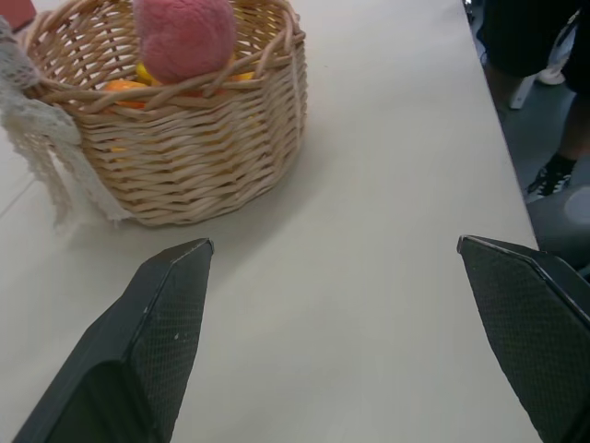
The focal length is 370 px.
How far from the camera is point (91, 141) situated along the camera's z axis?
0.201m

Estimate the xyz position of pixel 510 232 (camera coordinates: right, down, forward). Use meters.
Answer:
(0.149, 0.007, 0.250)

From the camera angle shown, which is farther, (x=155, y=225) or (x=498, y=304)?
(x=155, y=225)

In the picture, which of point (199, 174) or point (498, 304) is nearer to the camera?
point (498, 304)

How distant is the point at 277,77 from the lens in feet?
0.703

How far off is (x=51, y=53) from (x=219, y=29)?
0.155 m

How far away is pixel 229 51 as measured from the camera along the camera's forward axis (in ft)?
0.660

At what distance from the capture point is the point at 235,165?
0.742 ft

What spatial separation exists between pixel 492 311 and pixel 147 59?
197 millimetres

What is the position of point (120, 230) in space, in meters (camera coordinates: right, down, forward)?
(-0.127, 0.006, 0.265)

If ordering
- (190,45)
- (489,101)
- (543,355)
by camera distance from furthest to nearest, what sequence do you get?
(489,101), (190,45), (543,355)

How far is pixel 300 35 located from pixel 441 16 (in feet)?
1.175

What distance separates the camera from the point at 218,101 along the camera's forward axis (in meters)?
0.195

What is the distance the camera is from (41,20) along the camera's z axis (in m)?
0.259

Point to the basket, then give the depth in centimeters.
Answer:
(184, 148), 20.3 centimeters

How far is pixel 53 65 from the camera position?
26.4 cm

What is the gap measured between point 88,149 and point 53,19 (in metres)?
0.133

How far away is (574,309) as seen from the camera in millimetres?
62
